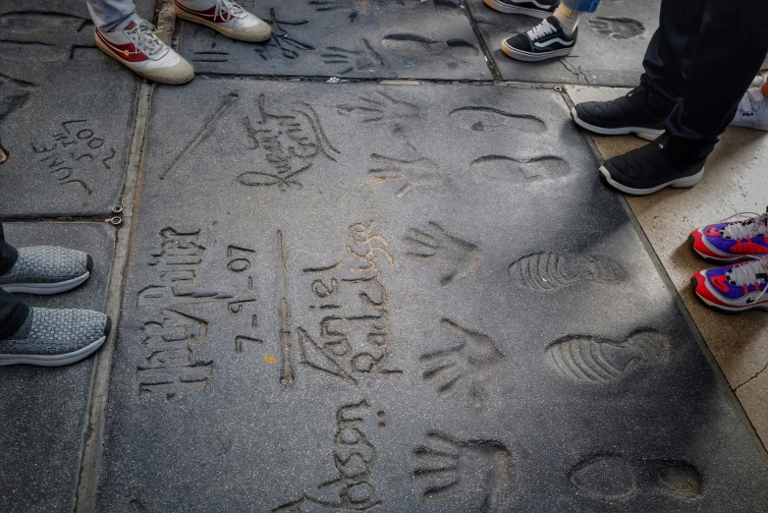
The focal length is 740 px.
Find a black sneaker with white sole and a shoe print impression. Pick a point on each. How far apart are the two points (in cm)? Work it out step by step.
Black sneaker with white sole: at (651, 169), depth ≈ 191.7 cm
Shoe print impression: at (634, 478), depth ≈ 148.9 cm
Offset in the image plane ≈ 70.0 cm
Depth offset = 191.7 - 148.9 = 42.8 cm
Distance = √(offset in the image plane² + depth offset²) = √(70.0² + 42.8²) = 82.0 cm
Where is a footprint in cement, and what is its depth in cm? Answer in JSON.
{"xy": [617, 27], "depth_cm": 251.1}
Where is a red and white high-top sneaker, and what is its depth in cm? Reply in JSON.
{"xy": [144, 53], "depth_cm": 203.2}
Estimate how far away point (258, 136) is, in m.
1.967
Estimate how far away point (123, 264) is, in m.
1.664
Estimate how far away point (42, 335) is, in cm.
147.6
